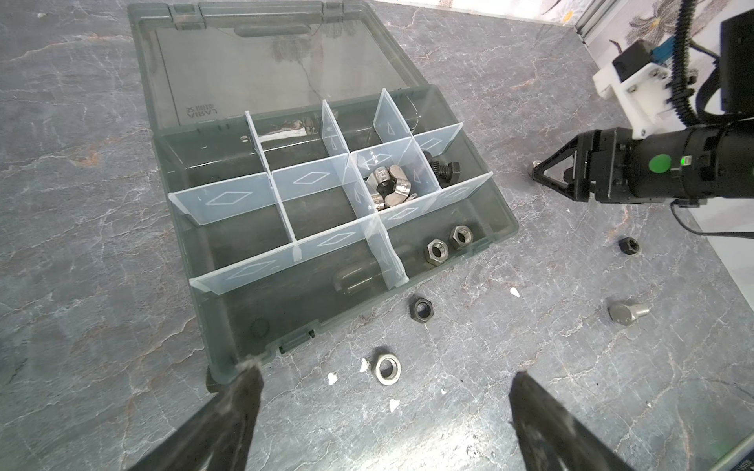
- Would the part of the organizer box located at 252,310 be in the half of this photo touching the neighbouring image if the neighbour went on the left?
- Yes.
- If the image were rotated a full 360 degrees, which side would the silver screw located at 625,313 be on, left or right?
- Right.
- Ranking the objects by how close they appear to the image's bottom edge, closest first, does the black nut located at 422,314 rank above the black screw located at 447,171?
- Yes.
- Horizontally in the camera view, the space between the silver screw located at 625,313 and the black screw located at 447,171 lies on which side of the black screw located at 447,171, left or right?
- Right.
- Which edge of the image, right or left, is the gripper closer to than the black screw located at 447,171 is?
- Left.
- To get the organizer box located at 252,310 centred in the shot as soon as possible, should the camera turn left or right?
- Left.
